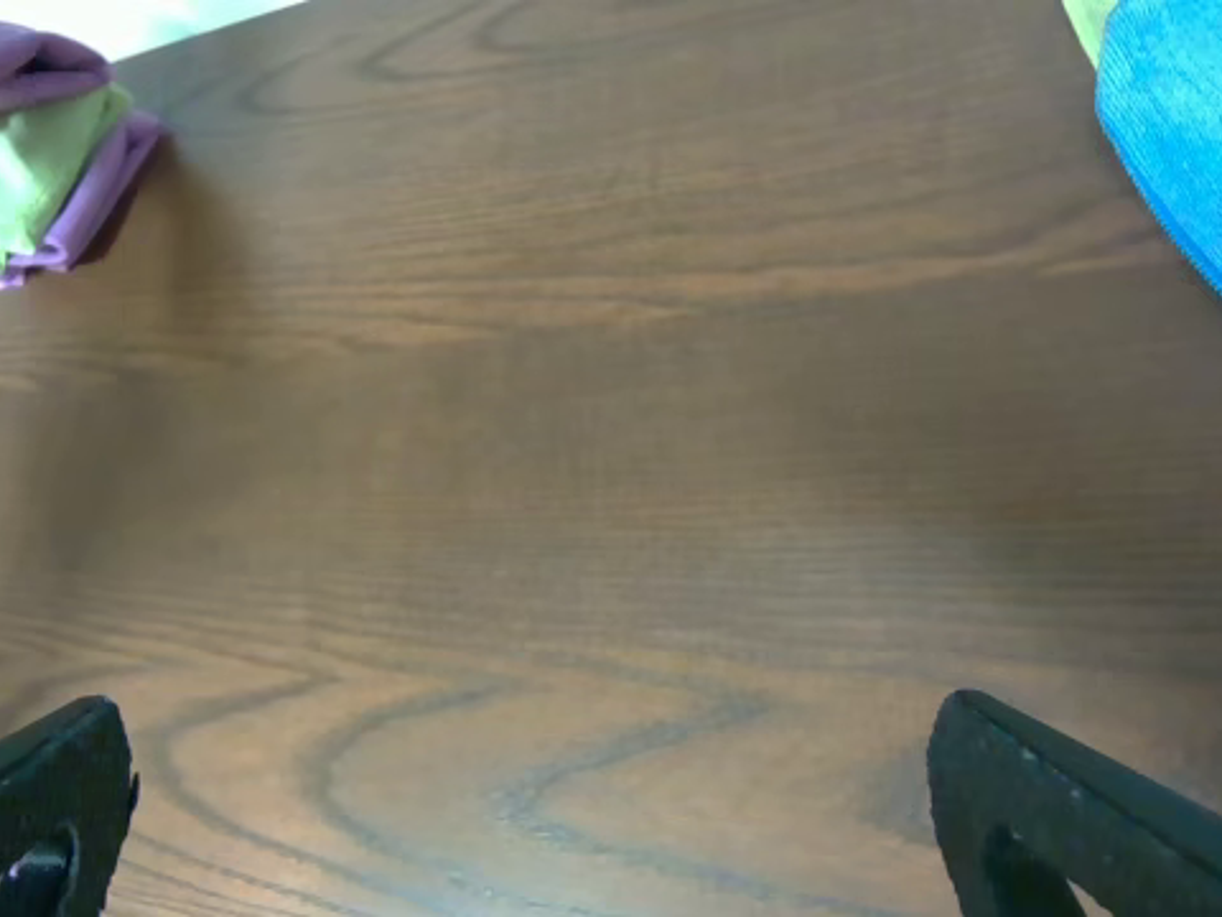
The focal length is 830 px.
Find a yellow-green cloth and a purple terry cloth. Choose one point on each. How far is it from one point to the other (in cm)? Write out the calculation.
Yellow-green cloth: pixel (6, 174), depth: about 58.5 cm
Purple terry cloth: pixel (126, 149), depth: about 62.5 cm
Gap in the image plane: about 7.5 cm
Depth gap = 62.5 - 58.5 = 4.0 cm
Straight-line distance = sqrt(gap in the image plane^2 + depth gap^2) = sqrt(7.5^2 + 4.0^2) = 8.5 cm
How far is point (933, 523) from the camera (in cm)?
31.3
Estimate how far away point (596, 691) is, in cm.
33.3
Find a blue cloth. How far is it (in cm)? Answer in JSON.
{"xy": [1218, 80], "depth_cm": 33.1}
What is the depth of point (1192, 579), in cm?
27.5
